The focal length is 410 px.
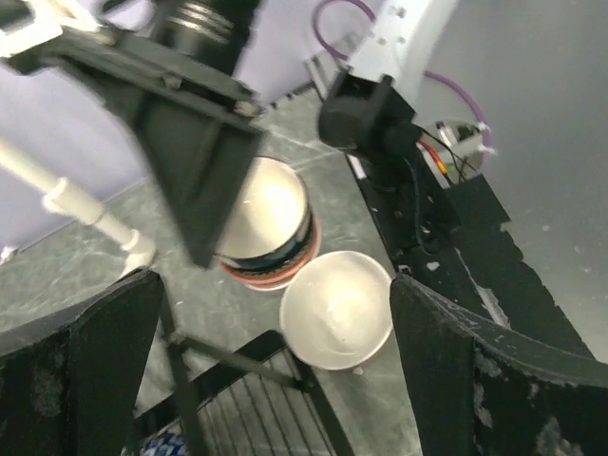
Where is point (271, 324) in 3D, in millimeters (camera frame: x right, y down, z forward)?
(-39, 113, 478)

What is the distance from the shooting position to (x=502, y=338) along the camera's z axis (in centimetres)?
8.9

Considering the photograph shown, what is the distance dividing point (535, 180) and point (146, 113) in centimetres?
39.3

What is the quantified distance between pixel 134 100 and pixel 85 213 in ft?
1.247

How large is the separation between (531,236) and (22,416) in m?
0.431

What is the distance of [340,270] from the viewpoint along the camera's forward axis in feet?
1.409

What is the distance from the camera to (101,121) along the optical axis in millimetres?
663

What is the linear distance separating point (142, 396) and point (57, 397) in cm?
48.2

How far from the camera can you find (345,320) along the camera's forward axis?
44.0cm

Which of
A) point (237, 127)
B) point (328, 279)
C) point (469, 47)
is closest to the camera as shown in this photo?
point (237, 127)

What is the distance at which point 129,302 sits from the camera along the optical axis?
0.119 meters

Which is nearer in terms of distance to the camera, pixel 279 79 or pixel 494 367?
pixel 494 367

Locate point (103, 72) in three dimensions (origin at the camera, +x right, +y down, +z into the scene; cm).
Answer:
(-9.2, -7.1, 18.3)

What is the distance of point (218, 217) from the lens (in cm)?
21.2

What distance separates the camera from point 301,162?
582 mm

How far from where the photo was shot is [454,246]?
0.430 m

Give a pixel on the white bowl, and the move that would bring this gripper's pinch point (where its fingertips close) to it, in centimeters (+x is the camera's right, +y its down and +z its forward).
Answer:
(335,309), offset (4.5, 7.0, 29.8)

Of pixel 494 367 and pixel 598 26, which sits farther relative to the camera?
pixel 598 26
